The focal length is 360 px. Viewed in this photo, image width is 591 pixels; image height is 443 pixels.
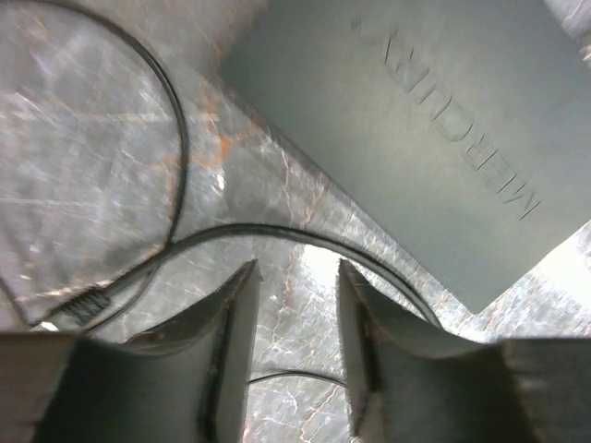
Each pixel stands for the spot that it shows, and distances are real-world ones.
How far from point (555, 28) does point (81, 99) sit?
0.187 meters

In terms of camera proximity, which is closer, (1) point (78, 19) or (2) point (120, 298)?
(1) point (78, 19)

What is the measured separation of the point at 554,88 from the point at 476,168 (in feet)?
0.135

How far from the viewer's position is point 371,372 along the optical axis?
0.251 feet

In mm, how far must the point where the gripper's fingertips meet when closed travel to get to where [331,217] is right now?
38

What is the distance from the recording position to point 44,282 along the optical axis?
177mm

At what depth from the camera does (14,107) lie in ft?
0.487

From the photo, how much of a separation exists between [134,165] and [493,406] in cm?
16.2

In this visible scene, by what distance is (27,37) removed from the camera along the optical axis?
0.140 meters

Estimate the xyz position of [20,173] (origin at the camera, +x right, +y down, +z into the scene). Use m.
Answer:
(-0.124, -0.022, 0.158)

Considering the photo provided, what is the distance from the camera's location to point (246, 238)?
177 mm

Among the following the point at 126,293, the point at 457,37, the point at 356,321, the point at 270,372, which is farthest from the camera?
the point at 270,372

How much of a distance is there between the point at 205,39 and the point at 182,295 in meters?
0.121

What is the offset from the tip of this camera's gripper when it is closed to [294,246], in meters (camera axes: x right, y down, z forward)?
(-0.001, -0.007, 0.031)

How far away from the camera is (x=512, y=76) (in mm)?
136

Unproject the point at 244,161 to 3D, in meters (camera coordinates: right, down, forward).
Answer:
(-0.025, -0.028, 0.164)

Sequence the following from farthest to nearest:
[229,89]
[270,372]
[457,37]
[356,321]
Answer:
1. [270,372]
2. [229,89]
3. [457,37]
4. [356,321]

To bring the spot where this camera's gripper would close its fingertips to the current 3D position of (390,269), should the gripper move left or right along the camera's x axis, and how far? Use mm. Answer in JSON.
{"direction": "right", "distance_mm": 49}

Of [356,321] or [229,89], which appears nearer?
[356,321]

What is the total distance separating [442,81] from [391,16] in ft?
0.099

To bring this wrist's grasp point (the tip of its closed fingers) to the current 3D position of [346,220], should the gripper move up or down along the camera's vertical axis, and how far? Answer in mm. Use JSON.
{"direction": "up", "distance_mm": 20}

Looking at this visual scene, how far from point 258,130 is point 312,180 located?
0.034 meters

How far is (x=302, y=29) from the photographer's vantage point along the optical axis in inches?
4.92

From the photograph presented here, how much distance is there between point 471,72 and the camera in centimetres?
13.4

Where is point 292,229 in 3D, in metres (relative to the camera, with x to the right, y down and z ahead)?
(-0.004, 0.003, 0.177)

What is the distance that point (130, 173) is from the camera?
0.162 meters
